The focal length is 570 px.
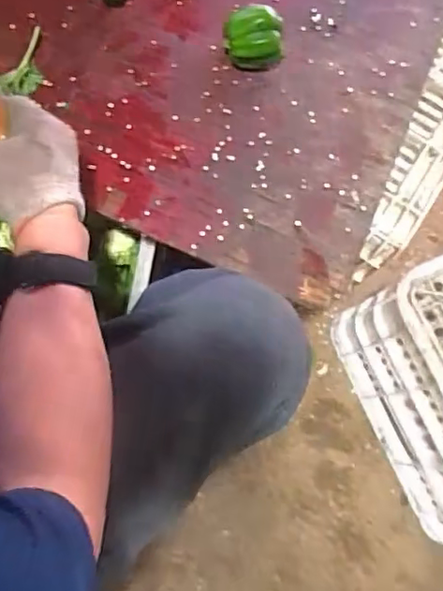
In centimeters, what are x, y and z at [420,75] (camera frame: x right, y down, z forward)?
(22.6, -25.1, 62.2)

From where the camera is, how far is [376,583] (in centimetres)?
84.5

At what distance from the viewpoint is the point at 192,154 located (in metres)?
0.586

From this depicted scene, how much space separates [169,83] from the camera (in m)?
0.600

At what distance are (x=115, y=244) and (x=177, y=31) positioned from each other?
252 mm

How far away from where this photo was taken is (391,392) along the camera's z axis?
30.70 inches

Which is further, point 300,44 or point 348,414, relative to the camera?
point 348,414

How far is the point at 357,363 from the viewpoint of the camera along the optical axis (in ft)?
2.854

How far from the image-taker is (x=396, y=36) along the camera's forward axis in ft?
2.052

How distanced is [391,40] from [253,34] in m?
0.174

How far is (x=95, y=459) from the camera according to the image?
0.377m

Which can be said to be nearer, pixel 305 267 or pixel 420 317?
pixel 305 267

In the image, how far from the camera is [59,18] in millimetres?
616

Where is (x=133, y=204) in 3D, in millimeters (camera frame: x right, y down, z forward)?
(-89, -95, 573)

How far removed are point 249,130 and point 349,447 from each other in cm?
51.2

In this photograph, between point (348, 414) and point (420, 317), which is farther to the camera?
point (348, 414)

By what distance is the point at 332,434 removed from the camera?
2.888ft

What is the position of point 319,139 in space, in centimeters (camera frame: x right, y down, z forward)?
(10.6, -17.1, 60.1)

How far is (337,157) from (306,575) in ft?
1.865

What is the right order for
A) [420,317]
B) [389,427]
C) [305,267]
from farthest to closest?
[389,427] > [420,317] > [305,267]

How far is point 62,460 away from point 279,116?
0.410 metres

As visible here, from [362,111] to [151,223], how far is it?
0.865 feet

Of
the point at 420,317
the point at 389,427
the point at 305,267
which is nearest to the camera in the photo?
the point at 305,267
